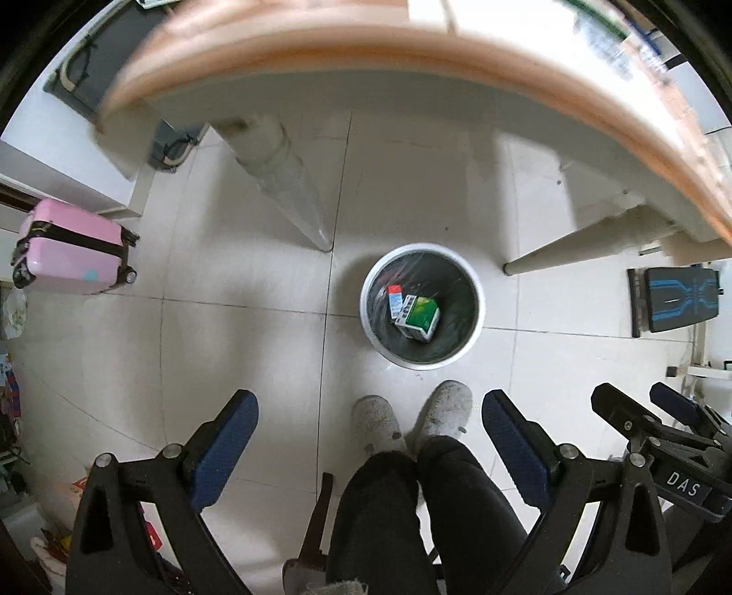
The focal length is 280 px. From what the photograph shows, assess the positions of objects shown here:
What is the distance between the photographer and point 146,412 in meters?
0.73

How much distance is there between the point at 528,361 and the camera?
76.7cm

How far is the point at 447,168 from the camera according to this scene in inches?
30.74

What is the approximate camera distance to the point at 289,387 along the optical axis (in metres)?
0.74

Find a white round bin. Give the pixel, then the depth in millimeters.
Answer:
[476,315], 509 millimeters

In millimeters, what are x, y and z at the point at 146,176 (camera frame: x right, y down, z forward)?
(-870, -517, 730)

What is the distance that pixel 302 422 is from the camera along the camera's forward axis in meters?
0.74

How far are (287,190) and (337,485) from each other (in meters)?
0.81

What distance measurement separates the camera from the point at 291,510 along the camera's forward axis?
0.73 meters

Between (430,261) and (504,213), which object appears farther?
(504,213)

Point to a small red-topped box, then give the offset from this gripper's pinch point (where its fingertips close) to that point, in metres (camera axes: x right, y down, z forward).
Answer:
(395, 300), offset (0.059, -0.057, 0.536)

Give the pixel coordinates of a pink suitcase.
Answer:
(73,247)

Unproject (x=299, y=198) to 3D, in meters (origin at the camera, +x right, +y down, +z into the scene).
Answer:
(-0.106, -0.166, 0.388)

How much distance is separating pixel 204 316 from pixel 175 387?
272mm

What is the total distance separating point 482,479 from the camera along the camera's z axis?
17.79 inches

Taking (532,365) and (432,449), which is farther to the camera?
(532,365)

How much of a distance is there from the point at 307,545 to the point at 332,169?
0.98 m

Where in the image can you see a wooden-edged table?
(320, 41)

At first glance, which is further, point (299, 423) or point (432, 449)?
point (299, 423)

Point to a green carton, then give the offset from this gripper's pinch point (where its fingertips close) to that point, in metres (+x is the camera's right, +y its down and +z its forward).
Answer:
(420,315), offset (0.115, -0.021, 0.507)

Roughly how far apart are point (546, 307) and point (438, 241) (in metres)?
0.42

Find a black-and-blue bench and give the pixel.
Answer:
(676, 298)

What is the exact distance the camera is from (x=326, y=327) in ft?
2.47
